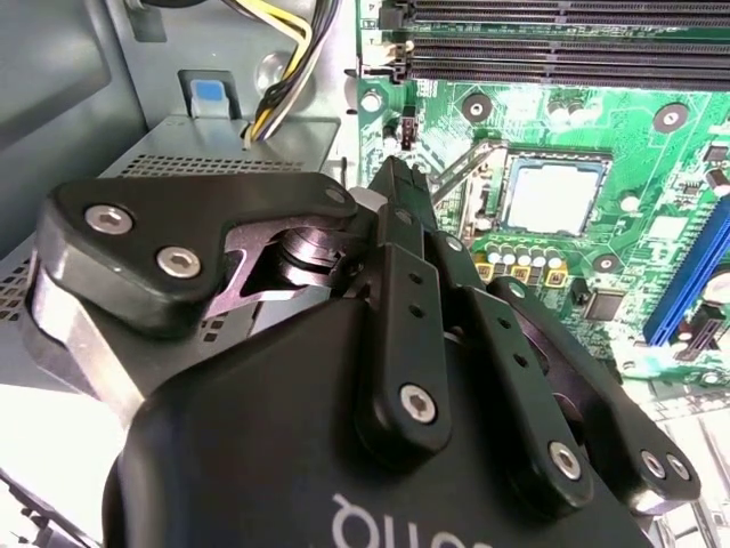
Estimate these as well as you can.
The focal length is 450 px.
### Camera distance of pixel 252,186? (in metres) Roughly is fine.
0.10 m.

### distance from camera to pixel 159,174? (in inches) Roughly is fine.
7 in.

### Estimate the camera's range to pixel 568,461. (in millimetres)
73 mm.

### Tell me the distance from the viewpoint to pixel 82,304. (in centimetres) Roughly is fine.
7 cm.

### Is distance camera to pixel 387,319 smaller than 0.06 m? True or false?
False.

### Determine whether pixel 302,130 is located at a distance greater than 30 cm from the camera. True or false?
False.

